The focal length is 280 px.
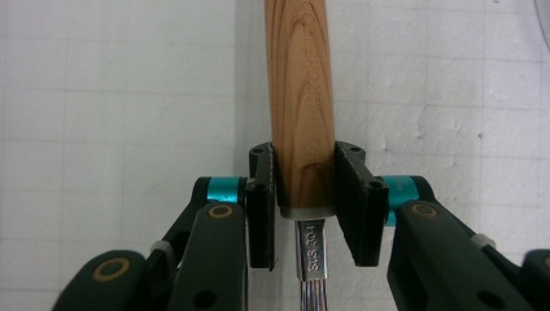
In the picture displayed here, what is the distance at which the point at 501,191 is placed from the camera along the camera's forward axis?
0.124 m

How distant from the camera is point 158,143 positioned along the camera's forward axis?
0.392 feet

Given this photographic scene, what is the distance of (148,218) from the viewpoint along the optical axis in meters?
0.119

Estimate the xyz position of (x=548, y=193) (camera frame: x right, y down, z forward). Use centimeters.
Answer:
(12.1, 1.7, 12.4)

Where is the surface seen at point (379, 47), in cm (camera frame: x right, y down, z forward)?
(4.6, -4.7, 12.3)

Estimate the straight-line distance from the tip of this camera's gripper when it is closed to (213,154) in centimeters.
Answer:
3.6

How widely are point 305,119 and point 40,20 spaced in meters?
0.125

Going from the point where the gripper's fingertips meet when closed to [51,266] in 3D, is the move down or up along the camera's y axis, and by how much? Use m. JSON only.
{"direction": "down", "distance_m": 0.040}

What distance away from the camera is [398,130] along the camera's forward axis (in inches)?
4.85

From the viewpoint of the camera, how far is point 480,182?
0.124 m

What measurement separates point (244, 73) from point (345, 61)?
4.4cm

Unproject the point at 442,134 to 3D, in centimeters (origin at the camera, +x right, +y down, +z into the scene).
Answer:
(7.4, -0.9, 12.4)

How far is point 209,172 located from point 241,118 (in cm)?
2.7

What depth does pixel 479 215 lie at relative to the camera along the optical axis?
0.405 ft

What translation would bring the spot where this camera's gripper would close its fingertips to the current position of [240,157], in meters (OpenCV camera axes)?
(-0.023, -0.006, 0.009)

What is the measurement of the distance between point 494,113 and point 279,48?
107 mm

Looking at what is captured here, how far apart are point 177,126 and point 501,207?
14.6cm

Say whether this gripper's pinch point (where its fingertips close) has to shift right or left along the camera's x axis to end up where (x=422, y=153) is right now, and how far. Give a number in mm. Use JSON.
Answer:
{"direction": "right", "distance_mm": 56}

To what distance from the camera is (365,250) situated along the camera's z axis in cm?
7.2

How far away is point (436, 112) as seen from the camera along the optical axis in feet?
0.405

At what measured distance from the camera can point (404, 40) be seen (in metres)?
0.124

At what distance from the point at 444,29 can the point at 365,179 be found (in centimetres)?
9.7
